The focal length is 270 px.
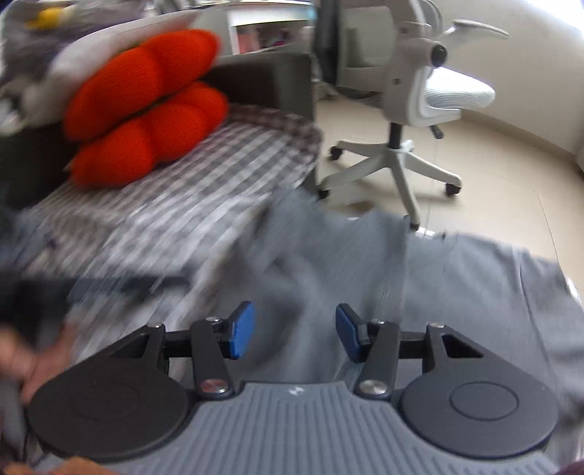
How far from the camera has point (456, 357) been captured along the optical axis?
0.076 metres

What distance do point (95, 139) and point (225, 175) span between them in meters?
0.308

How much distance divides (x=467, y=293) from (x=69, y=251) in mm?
549

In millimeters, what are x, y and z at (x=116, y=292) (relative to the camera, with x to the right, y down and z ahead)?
(-197, 56, 252)

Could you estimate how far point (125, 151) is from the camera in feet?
1.354

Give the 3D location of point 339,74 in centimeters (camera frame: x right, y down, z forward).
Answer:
(12.1, -43.8, 60.6)

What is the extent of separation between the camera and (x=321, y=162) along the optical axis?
1.180 m

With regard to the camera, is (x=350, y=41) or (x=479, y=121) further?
(x=479, y=121)

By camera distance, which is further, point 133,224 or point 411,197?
point 411,197

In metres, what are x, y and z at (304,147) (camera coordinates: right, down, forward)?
(0.023, -0.203, 0.559)

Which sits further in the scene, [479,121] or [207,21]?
[479,121]

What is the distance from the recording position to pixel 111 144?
16.07 inches

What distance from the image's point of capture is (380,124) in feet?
4.842

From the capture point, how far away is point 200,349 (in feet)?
0.258

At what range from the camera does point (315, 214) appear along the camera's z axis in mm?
310

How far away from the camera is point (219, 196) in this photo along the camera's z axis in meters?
0.359

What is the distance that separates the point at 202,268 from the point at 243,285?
0.053 metres

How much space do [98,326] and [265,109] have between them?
54.2cm

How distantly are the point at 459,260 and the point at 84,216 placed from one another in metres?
0.562

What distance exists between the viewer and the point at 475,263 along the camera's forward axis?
243mm

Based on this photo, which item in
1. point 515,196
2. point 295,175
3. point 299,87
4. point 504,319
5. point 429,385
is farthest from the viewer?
point 515,196

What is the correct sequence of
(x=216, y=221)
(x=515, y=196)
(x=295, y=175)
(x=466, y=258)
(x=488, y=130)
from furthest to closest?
(x=488, y=130), (x=515, y=196), (x=295, y=175), (x=216, y=221), (x=466, y=258)

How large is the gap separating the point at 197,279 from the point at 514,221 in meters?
1.195
